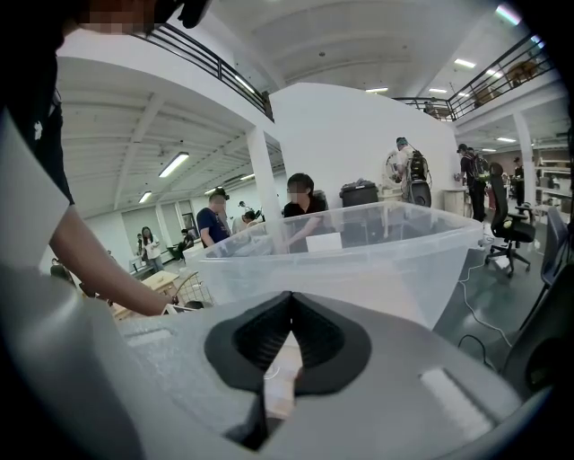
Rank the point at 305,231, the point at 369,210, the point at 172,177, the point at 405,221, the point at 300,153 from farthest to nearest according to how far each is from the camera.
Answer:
the point at 172,177 → the point at 300,153 → the point at 305,231 → the point at 369,210 → the point at 405,221

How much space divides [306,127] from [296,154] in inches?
25.71

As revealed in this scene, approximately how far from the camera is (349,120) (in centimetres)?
222.4

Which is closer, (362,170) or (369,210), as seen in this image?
(369,210)

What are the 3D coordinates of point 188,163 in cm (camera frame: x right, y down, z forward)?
(-268.0, -167.6, 289.1)

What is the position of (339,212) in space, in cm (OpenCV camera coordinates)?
(20.2, -5.8, 53.9)

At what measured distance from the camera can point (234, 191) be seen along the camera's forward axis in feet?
17.126

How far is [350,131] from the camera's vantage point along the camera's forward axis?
7.475 ft

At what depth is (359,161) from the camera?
2375 millimetres

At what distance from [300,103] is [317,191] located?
2.130 meters

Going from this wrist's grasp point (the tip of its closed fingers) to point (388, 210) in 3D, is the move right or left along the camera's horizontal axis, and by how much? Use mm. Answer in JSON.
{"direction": "right", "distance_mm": 399}

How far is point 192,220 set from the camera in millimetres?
5272

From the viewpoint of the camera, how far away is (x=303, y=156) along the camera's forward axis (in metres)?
2.684

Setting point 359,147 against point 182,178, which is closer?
point 359,147

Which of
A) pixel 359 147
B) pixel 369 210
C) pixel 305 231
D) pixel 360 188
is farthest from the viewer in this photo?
pixel 359 147

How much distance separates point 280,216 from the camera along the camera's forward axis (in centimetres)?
232.9

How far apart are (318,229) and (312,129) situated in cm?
282.3

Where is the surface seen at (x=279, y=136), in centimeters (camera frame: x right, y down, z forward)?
(-25.0, -204.0, 272.3)

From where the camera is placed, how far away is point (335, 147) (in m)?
2.443

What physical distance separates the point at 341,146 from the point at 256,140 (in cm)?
165.4

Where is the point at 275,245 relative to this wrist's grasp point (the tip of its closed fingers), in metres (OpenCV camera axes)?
(-0.065, 0.040, 0.550)

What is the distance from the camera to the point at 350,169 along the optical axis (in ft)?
8.078

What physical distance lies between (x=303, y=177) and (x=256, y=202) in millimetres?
4205

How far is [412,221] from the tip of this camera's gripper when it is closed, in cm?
43.2

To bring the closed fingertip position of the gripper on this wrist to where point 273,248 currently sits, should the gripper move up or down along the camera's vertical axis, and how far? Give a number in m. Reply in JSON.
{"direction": "down", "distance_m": 0.054}

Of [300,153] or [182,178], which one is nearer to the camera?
[300,153]

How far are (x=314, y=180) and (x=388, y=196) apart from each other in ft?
4.860
